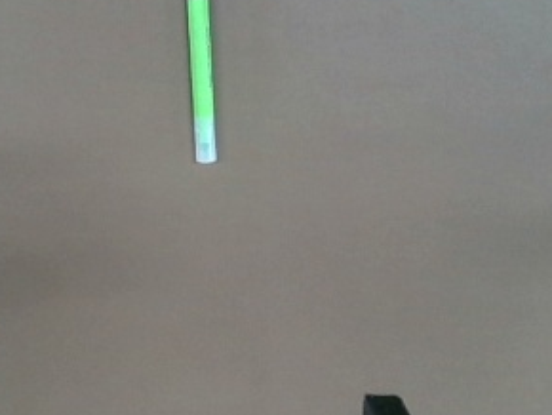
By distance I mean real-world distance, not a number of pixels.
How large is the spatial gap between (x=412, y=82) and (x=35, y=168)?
302mm

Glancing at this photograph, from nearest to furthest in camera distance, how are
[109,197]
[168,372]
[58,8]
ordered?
[58,8] < [109,197] < [168,372]

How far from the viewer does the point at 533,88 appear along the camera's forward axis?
0.59 meters

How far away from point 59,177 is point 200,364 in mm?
193

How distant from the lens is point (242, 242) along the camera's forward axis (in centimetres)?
59.8

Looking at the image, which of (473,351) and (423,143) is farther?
(473,351)

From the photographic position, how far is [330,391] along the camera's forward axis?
0.64 meters

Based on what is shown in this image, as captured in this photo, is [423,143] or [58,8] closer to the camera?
[58,8]

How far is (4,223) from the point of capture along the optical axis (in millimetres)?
574

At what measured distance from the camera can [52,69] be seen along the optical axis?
0.55 metres

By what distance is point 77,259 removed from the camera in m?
0.59

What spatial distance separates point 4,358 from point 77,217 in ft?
0.45

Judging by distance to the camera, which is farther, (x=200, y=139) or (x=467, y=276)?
(x=467, y=276)

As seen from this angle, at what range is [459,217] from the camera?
2.005 feet

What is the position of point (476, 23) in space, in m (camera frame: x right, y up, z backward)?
(0.152, 0.142, -0.572)

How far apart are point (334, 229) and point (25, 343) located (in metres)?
0.27

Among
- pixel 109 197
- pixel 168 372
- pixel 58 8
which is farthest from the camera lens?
pixel 168 372

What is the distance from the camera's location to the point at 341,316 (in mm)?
623

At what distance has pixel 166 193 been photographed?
58.1 centimetres

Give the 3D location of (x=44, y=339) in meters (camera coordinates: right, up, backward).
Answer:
(-0.191, -0.108, -0.602)

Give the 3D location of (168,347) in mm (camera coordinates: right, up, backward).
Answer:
(-90, -114, -614)

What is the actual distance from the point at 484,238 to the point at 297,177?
15.9 centimetres
